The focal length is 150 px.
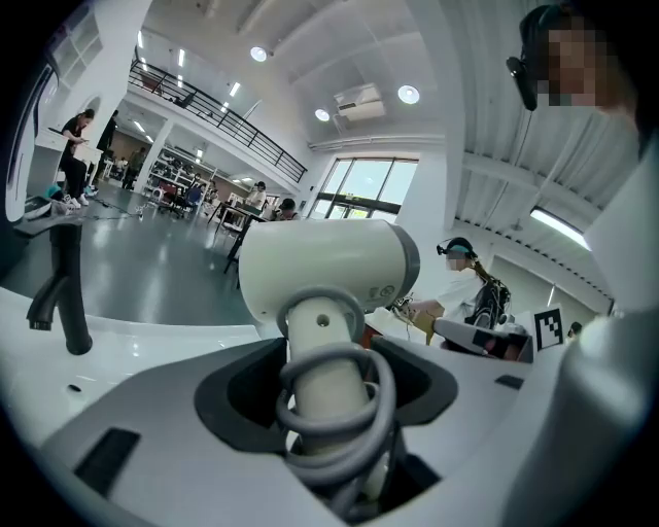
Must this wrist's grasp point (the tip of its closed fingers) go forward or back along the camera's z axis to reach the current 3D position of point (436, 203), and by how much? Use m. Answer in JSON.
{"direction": "forward", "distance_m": 3.014}

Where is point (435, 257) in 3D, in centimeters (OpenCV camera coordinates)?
(231.0, -8.5, 298.1)

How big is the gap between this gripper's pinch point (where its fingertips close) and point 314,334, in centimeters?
2.9

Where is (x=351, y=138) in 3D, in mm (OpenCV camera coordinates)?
(816, -4307, 4555)

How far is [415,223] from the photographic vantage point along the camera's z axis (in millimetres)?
3356

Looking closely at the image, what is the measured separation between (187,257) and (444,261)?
14.163ft

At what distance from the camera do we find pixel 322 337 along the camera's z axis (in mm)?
87

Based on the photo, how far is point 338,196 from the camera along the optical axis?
5.333m

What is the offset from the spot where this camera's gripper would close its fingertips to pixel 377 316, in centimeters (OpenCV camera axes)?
(28.3, 27.2, 76.1)

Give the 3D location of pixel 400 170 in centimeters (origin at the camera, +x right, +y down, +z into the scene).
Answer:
(225.6, -288.1, 422.6)

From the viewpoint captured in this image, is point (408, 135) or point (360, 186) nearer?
point (408, 135)

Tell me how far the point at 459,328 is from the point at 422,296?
3429 millimetres

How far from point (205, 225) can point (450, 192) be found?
505.7 cm

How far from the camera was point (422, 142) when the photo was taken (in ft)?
11.021

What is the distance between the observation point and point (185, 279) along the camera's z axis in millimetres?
1083

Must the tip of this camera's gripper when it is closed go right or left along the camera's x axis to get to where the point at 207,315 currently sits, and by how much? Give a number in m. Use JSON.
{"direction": "left", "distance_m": 0.840}

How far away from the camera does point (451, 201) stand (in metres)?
2.037

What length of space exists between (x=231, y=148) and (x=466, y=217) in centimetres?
674.0

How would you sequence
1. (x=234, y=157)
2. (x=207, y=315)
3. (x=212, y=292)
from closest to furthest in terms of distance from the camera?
(x=207, y=315) < (x=212, y=292) < (x=234, y=157)

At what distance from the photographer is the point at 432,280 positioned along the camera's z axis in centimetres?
292.8

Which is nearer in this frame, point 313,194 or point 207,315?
point 207,315

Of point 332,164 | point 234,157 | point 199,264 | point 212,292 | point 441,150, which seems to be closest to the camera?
point 212,292

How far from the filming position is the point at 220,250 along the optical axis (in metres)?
2.240

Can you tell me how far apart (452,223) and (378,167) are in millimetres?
3311

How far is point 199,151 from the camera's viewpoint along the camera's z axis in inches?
158.67

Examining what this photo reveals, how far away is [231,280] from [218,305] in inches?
21.10

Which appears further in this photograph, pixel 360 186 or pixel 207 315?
pixel 360 186
